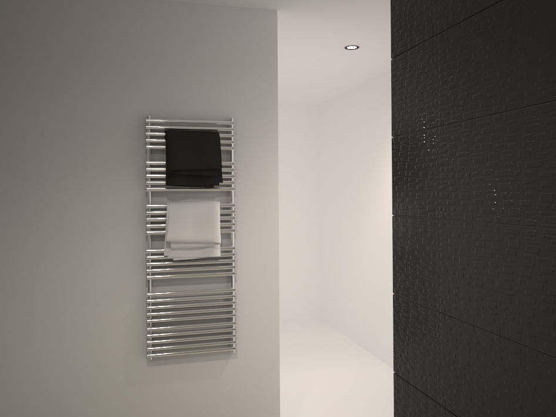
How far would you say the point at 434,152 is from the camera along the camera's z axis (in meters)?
1.60

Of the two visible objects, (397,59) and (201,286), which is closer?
(397,59)

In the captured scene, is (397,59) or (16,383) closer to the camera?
(397,59)

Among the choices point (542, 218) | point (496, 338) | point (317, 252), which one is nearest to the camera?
point (542, 218)

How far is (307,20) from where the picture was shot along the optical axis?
312 centimetres

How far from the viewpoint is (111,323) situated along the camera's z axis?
276 centimetres

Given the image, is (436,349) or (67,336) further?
(67,336)

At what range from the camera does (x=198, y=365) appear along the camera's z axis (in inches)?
114

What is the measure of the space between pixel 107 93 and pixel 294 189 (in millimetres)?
3595

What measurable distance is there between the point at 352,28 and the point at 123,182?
1.72 meters

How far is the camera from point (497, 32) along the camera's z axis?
130 centimetres

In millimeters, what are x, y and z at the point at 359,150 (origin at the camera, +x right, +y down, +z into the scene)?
(790, -558, 5049)

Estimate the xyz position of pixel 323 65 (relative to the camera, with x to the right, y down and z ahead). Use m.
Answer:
(0.37, -1.17, 4.26)

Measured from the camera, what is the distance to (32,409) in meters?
2.68

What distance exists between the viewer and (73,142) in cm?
269

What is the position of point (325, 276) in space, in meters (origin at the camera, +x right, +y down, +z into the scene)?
(0.55, 0.78, 6.03)

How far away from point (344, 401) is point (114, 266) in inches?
78.6

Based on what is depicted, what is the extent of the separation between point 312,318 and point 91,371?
3.77 metres

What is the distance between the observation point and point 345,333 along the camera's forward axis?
5.49m

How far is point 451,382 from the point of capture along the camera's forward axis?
154 cm

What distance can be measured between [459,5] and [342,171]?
13.2ft

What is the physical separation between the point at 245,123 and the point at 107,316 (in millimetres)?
1266

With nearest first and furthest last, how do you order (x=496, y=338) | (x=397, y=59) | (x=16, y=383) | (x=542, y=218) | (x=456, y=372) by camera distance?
(x=542, y=218)
(x=496, y=338)
(x=456, y=372)
(x=397, y=59)
(x=16, y=383)
